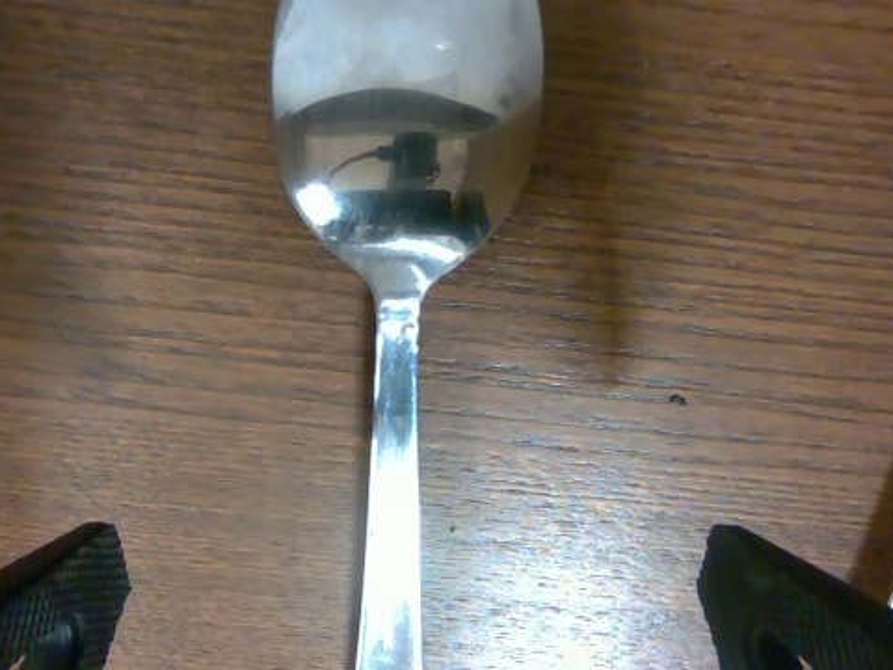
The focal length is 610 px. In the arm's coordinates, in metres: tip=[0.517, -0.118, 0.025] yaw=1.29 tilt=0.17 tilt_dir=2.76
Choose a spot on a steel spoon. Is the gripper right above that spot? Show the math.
Steel spoon: pixel (397, 354)
Spot straight below the gripper: (403, 471)
Offset right in the picture: about -0.001 m
Offset up in the picture: about 0.025 m
Picture right, in the arm's axes = (cos(yaw), sin(yaw)) = (cos(1.29), sin(1.29)) = (0.277, 0.961)
Picture up, in the arm's axes = (-sin(yaw), cos(yaw)) = (-0.961, 0.277)
Move = offset right * picture right + offset up * picture up = -0.001 * (0.277, 0.961) + 0.025 * (-0.961, 0.277) = (-0.024, 0.006) m
Goal = tip + move = (0.517, -0.118) + (-0.024, 0.006) = (0.493, -0.112) m
Distance to move = sqrt((-0.024)^2 + 0.006^2) = 0.025 m
Lined up (within 0.02 m)? 0.025 >= 0.02, so no
